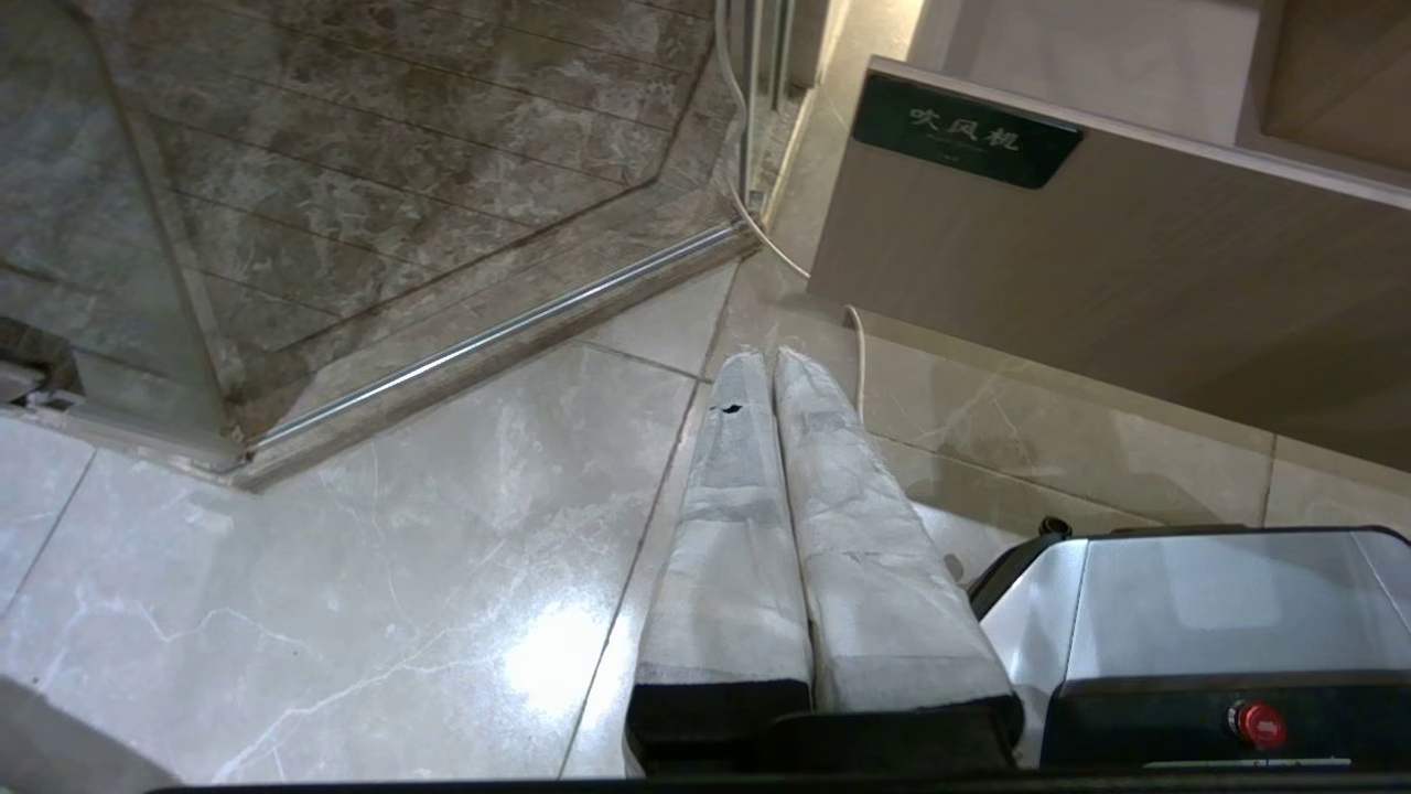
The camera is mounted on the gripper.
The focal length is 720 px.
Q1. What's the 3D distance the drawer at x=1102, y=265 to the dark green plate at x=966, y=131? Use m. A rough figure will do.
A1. They're about 0.12 metres apart.

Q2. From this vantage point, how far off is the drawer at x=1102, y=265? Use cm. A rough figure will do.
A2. The drawer at x=1102, y=265 sits about 38 centimetres away.

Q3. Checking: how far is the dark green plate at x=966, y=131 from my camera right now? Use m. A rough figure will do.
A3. Roughly 0.32 metres from the viewpoint.

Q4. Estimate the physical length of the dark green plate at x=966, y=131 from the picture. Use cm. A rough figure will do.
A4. Looks like 9 centimetres.

